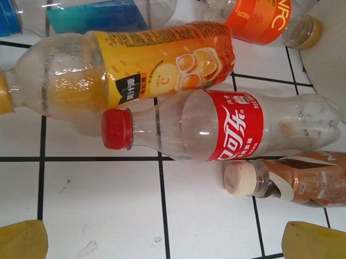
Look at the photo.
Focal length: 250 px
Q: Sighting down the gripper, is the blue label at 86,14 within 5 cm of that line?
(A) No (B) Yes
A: (A) No
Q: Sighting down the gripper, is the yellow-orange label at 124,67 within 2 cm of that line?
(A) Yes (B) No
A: (B) No
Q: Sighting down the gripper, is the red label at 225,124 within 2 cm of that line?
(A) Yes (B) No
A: (B) No
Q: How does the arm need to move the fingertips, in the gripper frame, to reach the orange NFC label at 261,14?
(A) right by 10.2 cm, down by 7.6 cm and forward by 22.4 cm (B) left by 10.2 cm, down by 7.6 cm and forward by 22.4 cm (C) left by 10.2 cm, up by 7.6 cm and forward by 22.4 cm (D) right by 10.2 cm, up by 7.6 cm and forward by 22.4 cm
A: (D) right by 10.2 cm, up by 7.6 cm and forward by 22.4 cm
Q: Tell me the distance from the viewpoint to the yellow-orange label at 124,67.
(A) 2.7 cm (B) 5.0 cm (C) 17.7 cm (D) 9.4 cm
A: (C) 17.7 cm
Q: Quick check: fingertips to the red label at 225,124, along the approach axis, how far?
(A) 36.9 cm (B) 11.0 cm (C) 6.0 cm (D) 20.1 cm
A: (B) 11.0 cm
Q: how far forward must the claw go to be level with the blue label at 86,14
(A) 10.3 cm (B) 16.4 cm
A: (B) 16.4 cm
